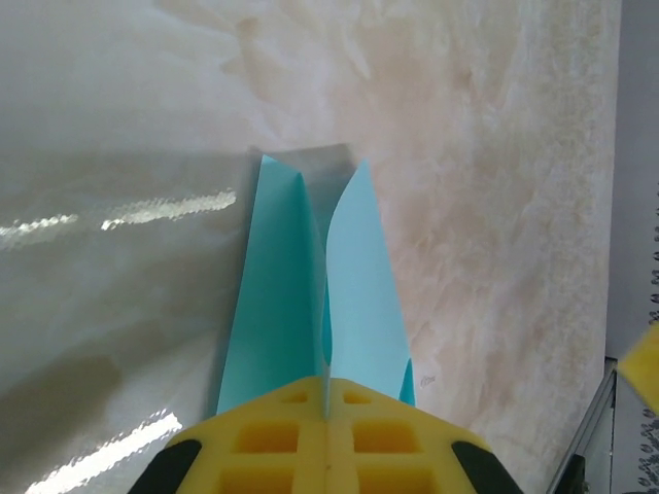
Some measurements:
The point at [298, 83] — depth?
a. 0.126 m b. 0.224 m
a
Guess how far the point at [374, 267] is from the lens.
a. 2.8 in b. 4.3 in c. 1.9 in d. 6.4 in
d
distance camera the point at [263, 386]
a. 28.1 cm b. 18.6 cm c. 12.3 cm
c
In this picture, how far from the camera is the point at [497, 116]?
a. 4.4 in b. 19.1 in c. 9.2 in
c
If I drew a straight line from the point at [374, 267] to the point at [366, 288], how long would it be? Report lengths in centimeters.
1.0 cm.
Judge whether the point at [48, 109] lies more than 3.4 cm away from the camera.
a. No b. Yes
b
